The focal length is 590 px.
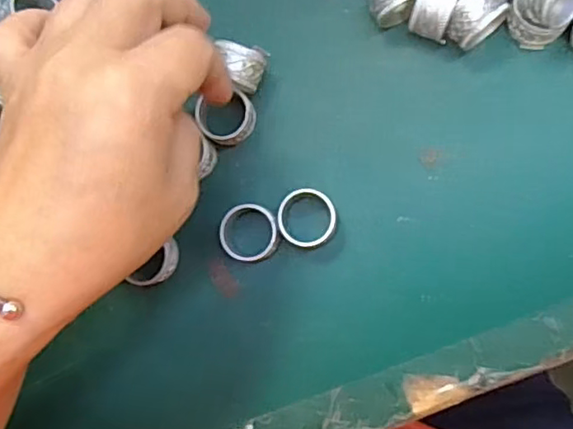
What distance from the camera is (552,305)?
0.919 ft

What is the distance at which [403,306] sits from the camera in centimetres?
28.9

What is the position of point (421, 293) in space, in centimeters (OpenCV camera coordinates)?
(6.5, 3.8, 28.8)

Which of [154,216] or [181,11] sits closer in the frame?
[154,216]

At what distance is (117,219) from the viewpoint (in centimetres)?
18.5

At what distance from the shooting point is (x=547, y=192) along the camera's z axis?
11.21 inches

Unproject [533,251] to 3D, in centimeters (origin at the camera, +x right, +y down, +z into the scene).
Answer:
(11.6, 1.7, 28.4)

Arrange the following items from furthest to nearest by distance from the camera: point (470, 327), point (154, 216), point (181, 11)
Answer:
point (470, 327) → point (181, 11) → point (154, 216)

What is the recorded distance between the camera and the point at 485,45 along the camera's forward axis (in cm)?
28.8

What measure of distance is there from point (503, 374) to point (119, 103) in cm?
21.1

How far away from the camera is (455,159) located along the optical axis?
28.9cm

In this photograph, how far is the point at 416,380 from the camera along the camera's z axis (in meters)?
0.286

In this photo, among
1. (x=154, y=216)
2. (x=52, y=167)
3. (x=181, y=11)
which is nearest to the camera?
(x=52, y=167)

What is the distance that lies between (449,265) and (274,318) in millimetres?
89

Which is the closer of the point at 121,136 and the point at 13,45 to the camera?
the point at 121,136

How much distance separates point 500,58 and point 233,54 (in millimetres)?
128

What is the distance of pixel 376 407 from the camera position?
0.942 feet

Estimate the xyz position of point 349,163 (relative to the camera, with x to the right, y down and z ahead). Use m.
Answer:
(0.031, -0.025, 0.292)

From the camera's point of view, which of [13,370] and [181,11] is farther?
[181,11]

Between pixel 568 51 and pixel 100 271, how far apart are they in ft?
0.769

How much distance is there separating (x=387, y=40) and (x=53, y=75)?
0.563ft

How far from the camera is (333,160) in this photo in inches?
11.51

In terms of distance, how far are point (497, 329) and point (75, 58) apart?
0.713 feet
